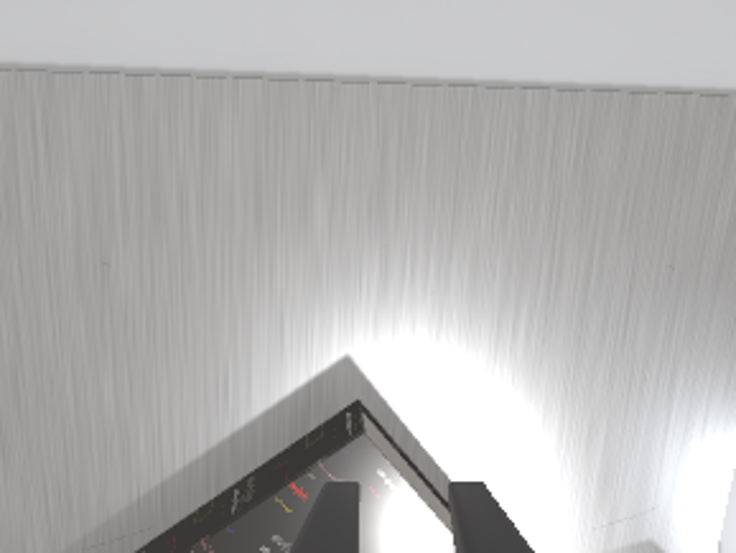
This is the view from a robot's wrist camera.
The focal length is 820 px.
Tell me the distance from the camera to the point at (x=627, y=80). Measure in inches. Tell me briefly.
The depth is 12.2in.
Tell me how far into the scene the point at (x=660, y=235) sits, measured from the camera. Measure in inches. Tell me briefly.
About 13.2in from the camera.
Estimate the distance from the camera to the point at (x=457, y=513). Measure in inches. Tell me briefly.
Its depth is about 5.8in.
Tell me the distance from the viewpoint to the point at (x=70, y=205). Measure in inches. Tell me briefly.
About 12.2in from the camera.
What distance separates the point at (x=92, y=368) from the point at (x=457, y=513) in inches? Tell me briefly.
About 9.0in, straight-line.
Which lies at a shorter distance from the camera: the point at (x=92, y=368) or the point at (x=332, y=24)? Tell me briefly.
Should be the point at (x=332, y=24).
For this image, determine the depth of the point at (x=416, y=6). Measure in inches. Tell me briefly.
It's 11.5in away.
